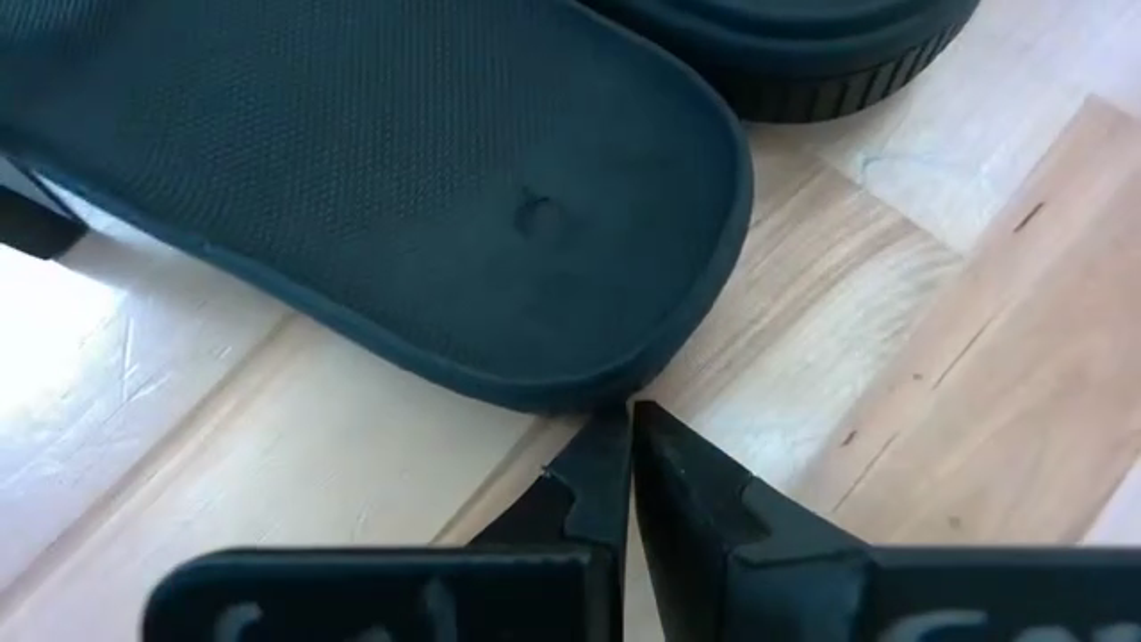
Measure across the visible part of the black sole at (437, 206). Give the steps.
Physical size ≈ 13.3 cm
Edge pixels: (98, 206), (751, 206)
Apparent size = 751 - 98 = 653 px
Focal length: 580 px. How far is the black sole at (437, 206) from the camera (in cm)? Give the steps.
Depth = focal length · physical size / apparent size = 580 · 13.3 / 653 = 11.8 cm
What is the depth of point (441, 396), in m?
0.12
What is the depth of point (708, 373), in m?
0.11
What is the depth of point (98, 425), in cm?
12.1
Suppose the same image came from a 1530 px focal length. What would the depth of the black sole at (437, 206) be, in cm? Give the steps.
Depth = focal length · physical size / apparent size = 1530 · 13.3 / 653 = 31.2 cm
